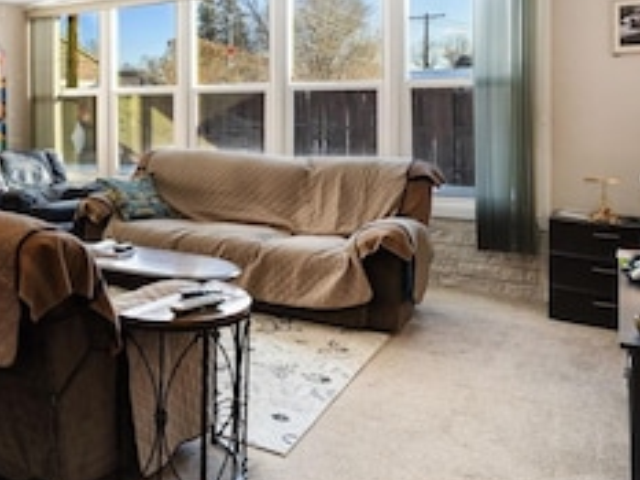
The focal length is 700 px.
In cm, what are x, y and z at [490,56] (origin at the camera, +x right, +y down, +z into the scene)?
(106, -127, 510)

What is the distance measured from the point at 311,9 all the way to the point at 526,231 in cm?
225

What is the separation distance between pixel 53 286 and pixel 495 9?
4045 mm

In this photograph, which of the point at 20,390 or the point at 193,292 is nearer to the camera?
the point at 20,390

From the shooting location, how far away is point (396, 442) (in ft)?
9.81

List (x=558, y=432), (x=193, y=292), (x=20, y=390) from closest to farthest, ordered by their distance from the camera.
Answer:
(x=20, y=390) → (x=193, y=292) → (x=558, y=432)

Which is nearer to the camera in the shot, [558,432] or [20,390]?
[20,390]

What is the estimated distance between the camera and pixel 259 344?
3929mm

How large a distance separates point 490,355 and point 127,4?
417 cm

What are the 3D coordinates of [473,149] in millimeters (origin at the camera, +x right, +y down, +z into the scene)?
(992, -680, 5426)

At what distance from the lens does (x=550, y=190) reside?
17.3ft

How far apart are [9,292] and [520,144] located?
3955 mm

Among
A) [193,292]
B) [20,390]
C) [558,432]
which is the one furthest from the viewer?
[558,432]

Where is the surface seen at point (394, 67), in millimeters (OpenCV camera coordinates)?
(490, -1310, 5452)

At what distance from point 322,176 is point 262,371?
6.01 ft

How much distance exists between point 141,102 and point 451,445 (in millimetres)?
4438

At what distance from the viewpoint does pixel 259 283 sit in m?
4.43

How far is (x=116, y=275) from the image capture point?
335cm

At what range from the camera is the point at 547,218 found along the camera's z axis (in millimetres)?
5123

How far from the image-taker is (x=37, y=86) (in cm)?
644

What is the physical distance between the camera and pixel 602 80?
506 centimetres

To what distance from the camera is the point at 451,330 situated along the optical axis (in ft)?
14.6
